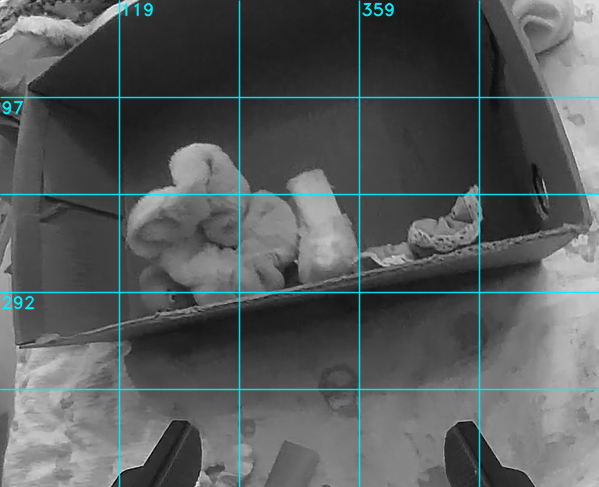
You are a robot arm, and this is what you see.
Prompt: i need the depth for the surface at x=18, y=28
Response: About 525 millimetres.

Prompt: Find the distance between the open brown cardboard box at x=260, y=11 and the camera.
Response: About 237 millimetres.

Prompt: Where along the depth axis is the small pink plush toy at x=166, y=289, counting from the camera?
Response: About 245 millimetres.

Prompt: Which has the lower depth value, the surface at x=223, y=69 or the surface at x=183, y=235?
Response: The surface at x=183, y=235.

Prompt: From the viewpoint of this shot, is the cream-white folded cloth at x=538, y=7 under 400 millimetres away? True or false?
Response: True.

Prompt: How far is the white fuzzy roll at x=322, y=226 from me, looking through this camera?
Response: About 226 millimetres.

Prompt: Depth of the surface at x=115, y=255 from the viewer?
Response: About 302 millimetres.

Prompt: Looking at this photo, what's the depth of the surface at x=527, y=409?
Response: About 150 millimetres.

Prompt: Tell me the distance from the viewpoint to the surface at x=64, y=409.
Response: About 272 millimetres.

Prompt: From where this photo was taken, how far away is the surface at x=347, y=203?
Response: About 245 millimetres.

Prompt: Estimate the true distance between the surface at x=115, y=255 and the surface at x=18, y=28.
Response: About 541 millimetres.

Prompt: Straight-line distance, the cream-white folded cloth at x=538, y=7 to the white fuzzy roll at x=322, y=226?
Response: About 211 millimetres.

